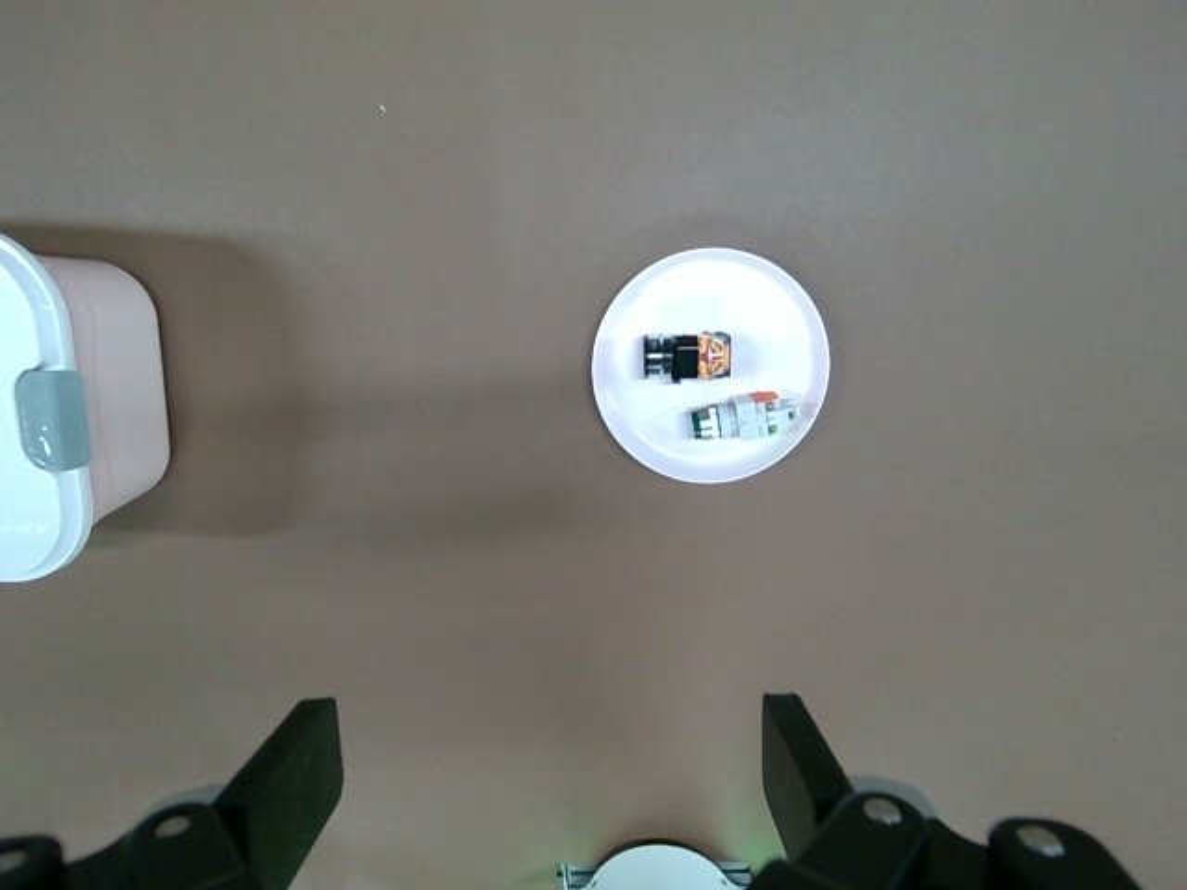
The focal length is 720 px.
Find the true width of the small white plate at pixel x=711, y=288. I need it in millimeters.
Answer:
185 mm.
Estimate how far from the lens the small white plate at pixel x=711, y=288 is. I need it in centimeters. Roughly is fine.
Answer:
56 cm.
